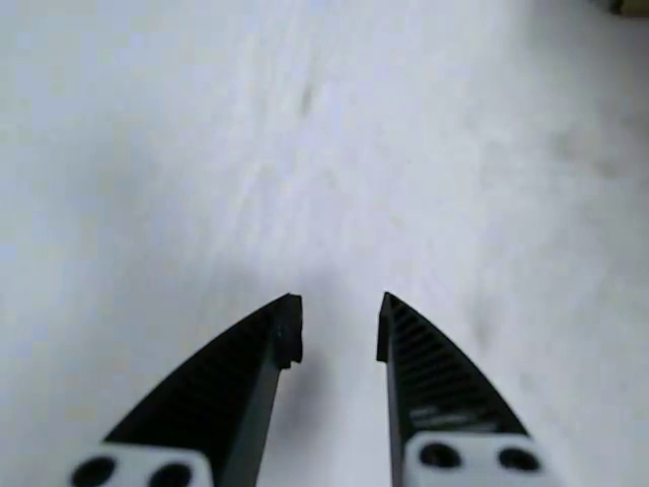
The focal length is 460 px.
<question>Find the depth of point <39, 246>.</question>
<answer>0.179 m</answer>
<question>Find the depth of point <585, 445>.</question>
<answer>0.133 m</answer>
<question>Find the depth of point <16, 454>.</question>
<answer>0.155 m</answer>
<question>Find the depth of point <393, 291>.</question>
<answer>0.154 m</answer>
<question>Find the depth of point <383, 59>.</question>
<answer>0.184 m</answer>
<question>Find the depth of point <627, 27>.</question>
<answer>0.174 m</answer>
